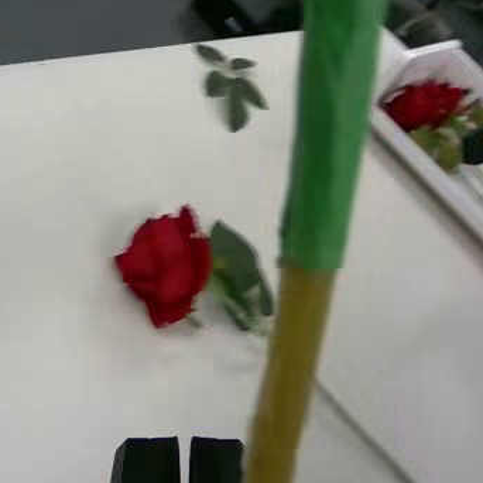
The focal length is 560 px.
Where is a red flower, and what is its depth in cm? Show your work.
Position in the image: (165, 264)
Edge pixels: (145, 221), (191, 307)
Size in the image = √((191 - 145)² + (307 - 221)²) = 98 px
Physical size ≈ 7.4 cm
Depth = focal length · physical size / size in the image = 560 · 7.4 / 98 = 42.3 cm
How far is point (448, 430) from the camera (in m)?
0.519
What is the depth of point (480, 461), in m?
0.513
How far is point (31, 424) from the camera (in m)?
0.348
